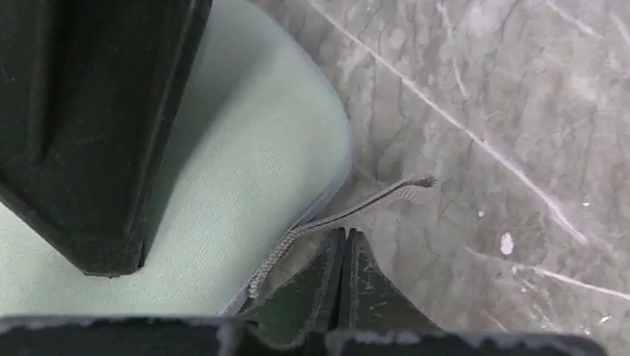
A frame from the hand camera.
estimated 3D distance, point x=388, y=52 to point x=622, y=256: 128 millimetres.
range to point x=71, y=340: 35 millimetres.
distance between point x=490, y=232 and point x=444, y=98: 59 millimetres.
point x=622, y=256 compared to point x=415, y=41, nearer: Point x=622, y=256.
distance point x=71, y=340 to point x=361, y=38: 187 millimetres.
